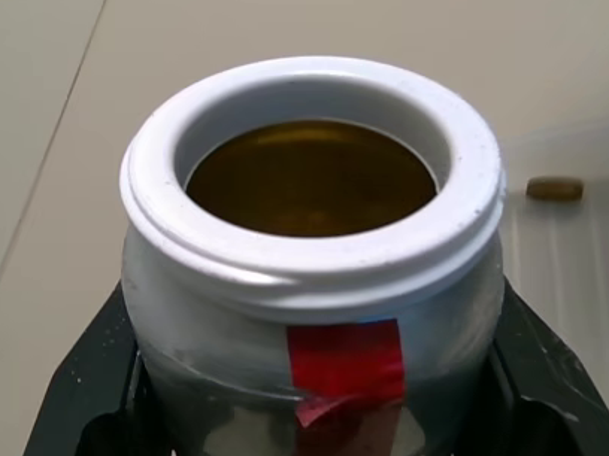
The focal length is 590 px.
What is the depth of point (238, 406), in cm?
7.5
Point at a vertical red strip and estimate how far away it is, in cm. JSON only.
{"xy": [350, 365], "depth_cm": 7.0}
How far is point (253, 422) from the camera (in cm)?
7.6
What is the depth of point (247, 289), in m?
0.07
